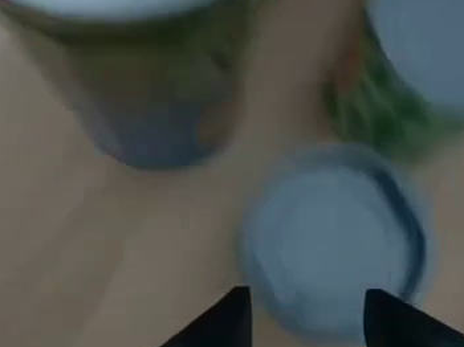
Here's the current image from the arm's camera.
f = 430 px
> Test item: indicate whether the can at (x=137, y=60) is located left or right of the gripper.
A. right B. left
B
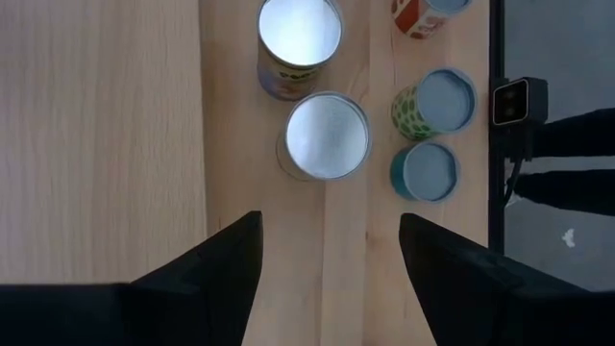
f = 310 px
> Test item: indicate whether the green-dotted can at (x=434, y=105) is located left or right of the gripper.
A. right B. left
A
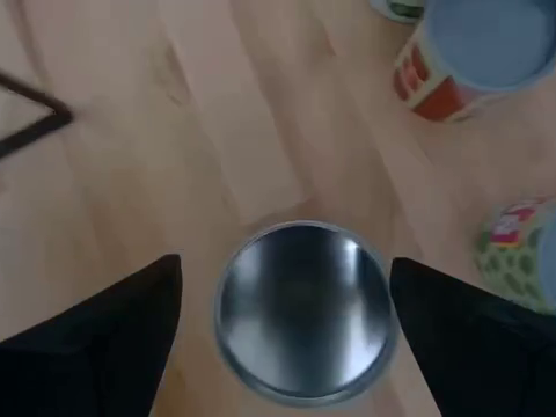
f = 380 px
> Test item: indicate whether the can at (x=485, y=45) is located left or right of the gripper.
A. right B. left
A
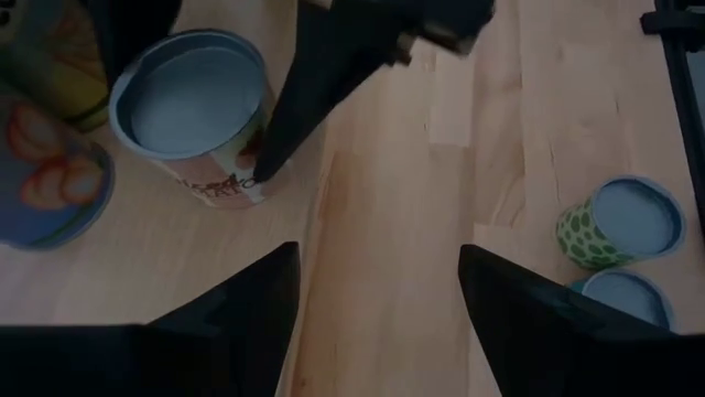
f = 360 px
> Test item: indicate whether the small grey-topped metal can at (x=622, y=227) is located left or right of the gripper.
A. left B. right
B
